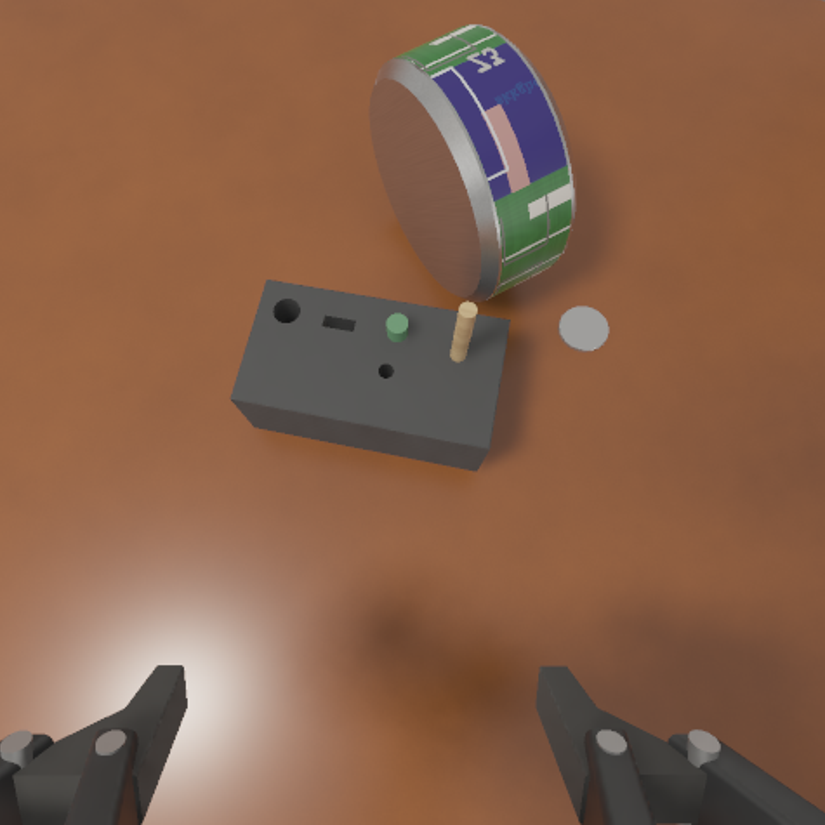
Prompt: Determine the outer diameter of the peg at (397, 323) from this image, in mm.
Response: roughly 7 mm

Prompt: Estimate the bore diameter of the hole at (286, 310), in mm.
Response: roughly 10 mm

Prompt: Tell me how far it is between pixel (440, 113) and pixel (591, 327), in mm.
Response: roughly 106 mm

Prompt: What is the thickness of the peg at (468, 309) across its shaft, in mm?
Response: roughly 5 mm

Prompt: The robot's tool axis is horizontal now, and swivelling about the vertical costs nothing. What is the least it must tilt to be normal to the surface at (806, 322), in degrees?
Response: roughly 90 deg

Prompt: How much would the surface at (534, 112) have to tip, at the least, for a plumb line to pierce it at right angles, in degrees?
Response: roughly 24 deg

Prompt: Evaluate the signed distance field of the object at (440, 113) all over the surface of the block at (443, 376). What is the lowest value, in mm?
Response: roughly 8 mm

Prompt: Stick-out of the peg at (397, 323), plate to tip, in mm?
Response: roughly 7 mm

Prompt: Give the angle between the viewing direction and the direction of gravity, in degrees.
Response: roughly 18 deg

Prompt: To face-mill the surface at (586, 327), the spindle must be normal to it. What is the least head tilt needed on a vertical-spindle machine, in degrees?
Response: roughly 0 deg

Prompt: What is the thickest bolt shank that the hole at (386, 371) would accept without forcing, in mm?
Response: roughly 5 mm

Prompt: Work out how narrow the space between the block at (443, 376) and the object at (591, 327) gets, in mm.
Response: roughly 27 mm

